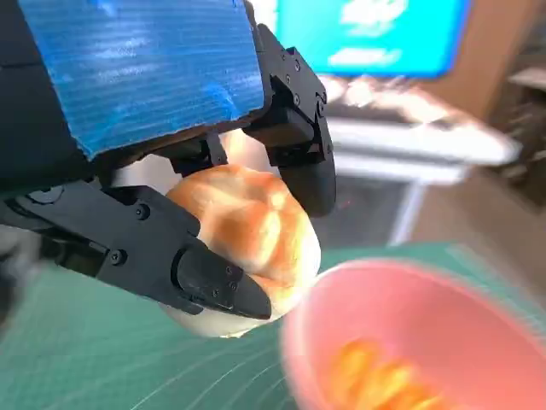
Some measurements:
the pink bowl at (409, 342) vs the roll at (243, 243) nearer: the roll
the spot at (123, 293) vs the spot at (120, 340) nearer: the spot at (120, 340)
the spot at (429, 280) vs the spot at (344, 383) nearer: the spot at (344, 383)
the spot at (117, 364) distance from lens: 29.7 centimetres
